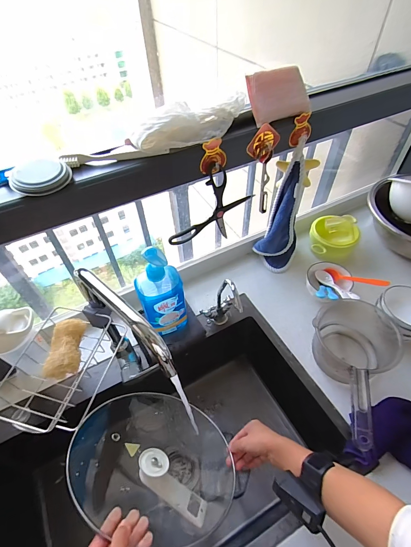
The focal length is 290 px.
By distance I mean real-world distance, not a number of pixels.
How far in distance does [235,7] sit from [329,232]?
124.8 centimetres

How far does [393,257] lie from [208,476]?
739 millimetres

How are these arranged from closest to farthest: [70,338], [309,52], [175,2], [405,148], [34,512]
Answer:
[70,338]
[34,512]
[405,148]
[309,52]
[175,2]

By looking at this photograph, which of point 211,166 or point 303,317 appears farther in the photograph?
point 303,317

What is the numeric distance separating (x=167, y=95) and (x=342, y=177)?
1859mm

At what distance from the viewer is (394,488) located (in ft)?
1.68

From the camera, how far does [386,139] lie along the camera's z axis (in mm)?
967

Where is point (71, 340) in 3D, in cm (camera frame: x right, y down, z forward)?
(-21.2, 10.7, 46.0)

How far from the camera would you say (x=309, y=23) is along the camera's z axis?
1.07 meters

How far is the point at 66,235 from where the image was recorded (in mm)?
753

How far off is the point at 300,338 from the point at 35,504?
690 millimetres

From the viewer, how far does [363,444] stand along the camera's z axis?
0.45 metres

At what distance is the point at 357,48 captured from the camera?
37.36 inches

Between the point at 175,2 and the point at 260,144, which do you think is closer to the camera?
the point at 260,144

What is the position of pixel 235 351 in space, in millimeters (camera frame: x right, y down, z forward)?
(87, 227, 848)

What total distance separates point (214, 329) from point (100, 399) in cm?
29.3

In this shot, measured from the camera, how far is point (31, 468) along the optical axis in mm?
663

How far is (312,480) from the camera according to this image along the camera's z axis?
16.01 inches

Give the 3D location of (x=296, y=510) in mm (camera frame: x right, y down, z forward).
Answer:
(121, 313, 384)

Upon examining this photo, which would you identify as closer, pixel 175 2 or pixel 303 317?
pixel 303 317

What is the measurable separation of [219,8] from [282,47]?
449mm

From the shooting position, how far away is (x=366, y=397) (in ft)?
1.60

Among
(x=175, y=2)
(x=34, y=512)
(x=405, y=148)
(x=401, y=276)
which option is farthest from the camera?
(x=175, y=2)
